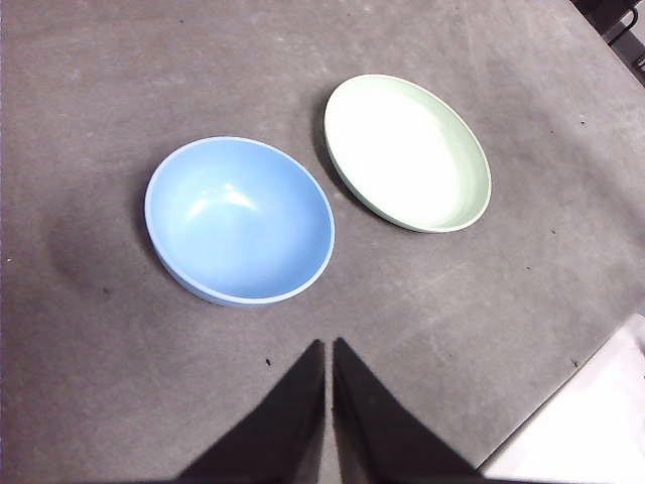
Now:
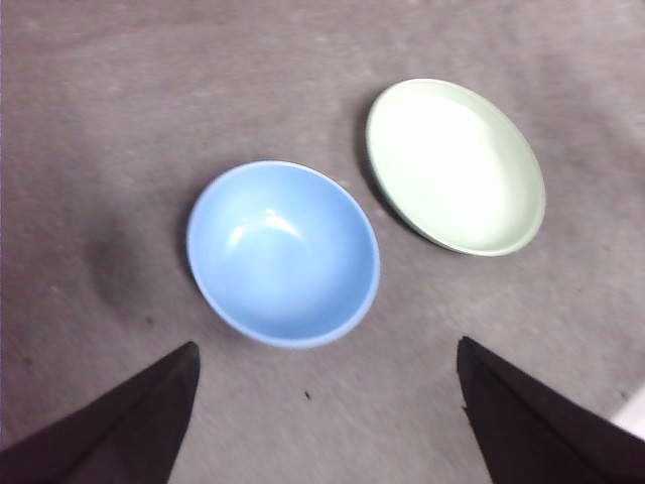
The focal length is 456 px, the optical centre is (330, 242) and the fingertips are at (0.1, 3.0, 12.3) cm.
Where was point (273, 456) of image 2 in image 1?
[233, 417]
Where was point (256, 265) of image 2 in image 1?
[215, 237]
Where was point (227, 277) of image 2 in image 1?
[186, 247]
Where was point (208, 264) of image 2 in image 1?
[167, 230]
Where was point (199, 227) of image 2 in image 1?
[156, 194]
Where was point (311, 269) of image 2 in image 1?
[270, 241]
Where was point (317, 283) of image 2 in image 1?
[276, 254]
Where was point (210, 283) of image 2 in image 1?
[167, 244]
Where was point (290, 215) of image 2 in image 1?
[249, 190]
